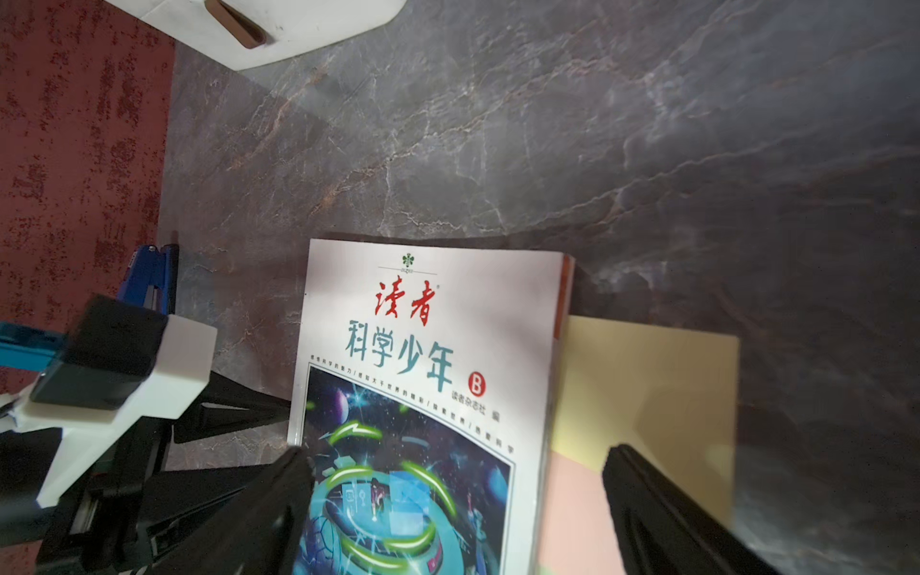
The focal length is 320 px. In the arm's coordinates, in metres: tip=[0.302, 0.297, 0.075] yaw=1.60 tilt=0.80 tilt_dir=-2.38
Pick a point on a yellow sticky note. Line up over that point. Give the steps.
Yellow sticky note: at (648, 389)
Going straight down, the gripper lands at: (533, 415)
Offset right in the picture ~ 0.045 m
Offset up in the picture ~ 0.016 m
Picture right, in the arm's axes = (cos(yaw), sin(yaw)) = (cos(1.60), sin(1.60)) = (-0.029, 1.000)
Picture up, in the arm's axes = (-sin(yaw), cos(yaw)) = (-1.000, -0.029)
Move = offset right * picture right + offset up * picture up = 0.045 * (-0.029, 1.000) + 0.016 * (-1.000, -0.029) = (-0.017, 0.045) m
Target = tip + move = (0.302, 0.297) + (-0.017, 0.045) = (0.285, 0.342) m
Length of the move = sqrt((-0.017)**2 + 0.045**2) = 0.048 m
Lined up before moving (within 0.02 m)? 0.048 >= 0.02, so no
